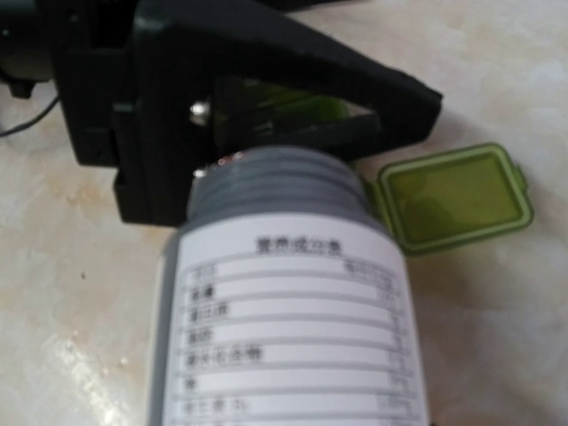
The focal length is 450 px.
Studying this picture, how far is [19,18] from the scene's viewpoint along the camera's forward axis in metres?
0.115

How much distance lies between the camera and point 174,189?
111 millimetres

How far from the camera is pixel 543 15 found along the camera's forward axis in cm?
16.8

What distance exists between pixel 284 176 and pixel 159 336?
0.037 m

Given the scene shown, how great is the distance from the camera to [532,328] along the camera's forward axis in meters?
0.120

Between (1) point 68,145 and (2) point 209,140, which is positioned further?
(1) point 68,145

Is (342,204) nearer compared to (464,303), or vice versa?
(342,204)

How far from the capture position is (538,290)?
0.124m

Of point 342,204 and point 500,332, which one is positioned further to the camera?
point 500,332

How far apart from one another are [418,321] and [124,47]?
0.110 meters

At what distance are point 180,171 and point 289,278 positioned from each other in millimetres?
51

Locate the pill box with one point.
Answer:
(453, 195)

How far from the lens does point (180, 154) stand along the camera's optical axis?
10.3 cm

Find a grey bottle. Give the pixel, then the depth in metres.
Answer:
(284, 294), 0.065 metres

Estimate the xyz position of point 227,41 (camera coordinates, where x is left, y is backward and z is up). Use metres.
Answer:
(0.010, -0.083, 0.033)

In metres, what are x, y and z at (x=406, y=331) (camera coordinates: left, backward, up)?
(-0.021, -0.072, -0.020)

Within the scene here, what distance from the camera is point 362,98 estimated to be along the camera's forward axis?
106 mm

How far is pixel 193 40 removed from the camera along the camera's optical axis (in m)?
0.081

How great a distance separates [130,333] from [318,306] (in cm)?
10.1
